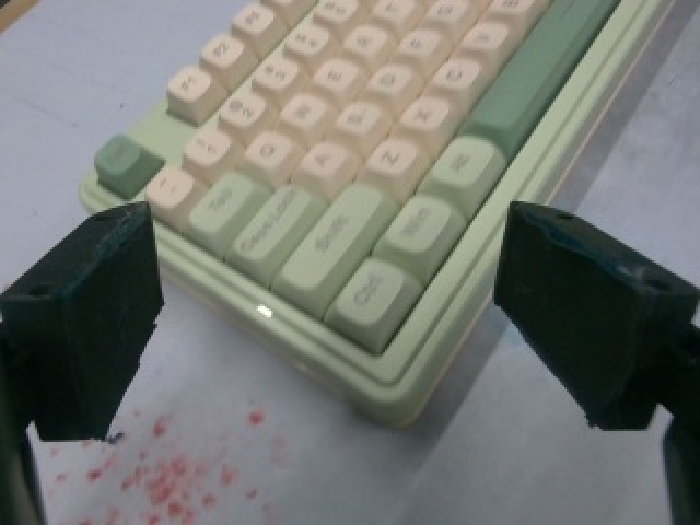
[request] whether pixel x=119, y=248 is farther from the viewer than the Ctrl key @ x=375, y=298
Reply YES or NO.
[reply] NO
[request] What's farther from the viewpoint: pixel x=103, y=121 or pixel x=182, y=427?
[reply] pixel x=103, y=121
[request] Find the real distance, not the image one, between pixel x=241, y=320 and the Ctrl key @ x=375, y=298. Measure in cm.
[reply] 4.5
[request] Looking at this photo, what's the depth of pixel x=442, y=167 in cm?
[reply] 13.8
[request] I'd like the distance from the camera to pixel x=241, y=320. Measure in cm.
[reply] 14.2
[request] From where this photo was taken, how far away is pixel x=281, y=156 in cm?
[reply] 15.1
